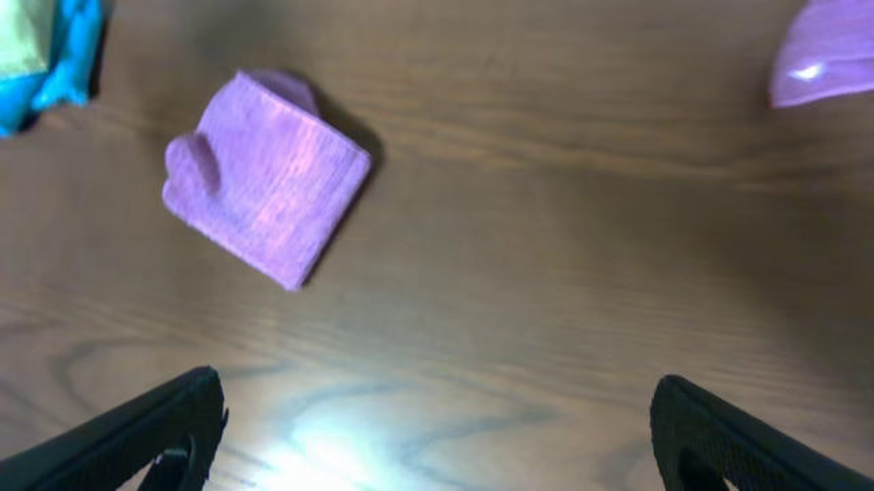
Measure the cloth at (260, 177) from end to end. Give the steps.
Actual size ≈ 14.7 cm
Endpoints: (218, 242), (313, 97)
Size in the image = sqrt((313 - 218)^2 + (242 - 97)^2) = 173 px
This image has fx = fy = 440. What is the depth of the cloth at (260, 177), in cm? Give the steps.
Distance from the camera = focal length * actual size / size in the image = 440 * 14.7 / 173 = 37.4 cm
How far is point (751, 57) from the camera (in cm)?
35.0
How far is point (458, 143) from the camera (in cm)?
36.9
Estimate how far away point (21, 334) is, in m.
0.385
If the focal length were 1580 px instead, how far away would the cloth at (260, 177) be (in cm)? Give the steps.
Distance from the camera = focal length * actual size / size in the image = 1580 * 14.7 / 173 = 134.3 cm
